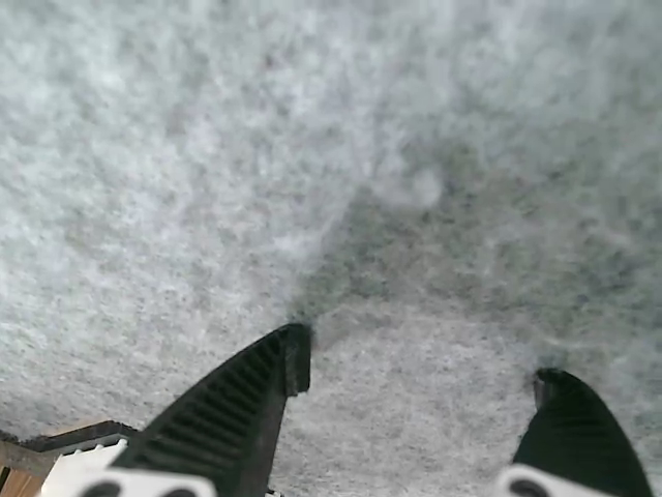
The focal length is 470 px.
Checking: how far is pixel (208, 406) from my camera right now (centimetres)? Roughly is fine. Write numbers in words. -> Nine centimetres
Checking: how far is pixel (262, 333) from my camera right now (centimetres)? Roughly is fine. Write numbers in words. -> Thirteen centimetres
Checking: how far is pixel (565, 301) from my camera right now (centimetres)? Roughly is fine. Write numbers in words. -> Eleven centimetres
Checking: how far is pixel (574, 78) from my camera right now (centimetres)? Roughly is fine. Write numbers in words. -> Eight centimetres
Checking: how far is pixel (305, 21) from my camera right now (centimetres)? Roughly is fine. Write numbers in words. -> Eight centimetres
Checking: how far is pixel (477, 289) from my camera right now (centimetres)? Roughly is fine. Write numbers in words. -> Eleven centimetres
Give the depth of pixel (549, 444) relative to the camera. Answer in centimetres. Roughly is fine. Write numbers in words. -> Nine centimetres
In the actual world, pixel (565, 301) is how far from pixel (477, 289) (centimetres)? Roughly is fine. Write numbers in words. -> Two centimetres
